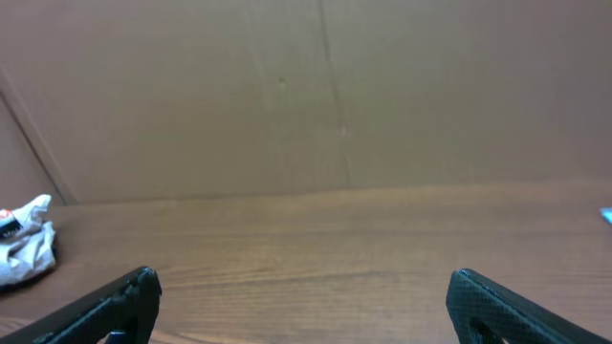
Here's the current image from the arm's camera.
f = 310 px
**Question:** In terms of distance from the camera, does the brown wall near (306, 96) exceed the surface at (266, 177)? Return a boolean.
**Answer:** False

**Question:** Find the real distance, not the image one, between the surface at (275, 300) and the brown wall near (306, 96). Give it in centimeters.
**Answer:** It's about 37.7 cm.

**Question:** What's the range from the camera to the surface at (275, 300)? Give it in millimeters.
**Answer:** About 397 mm from the camera.

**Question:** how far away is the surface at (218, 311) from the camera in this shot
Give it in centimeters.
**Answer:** Somewhere near 39.8 cm.

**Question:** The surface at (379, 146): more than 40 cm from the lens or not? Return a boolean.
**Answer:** True

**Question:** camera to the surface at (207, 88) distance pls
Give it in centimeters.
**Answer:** Looks like 64.8 cm.

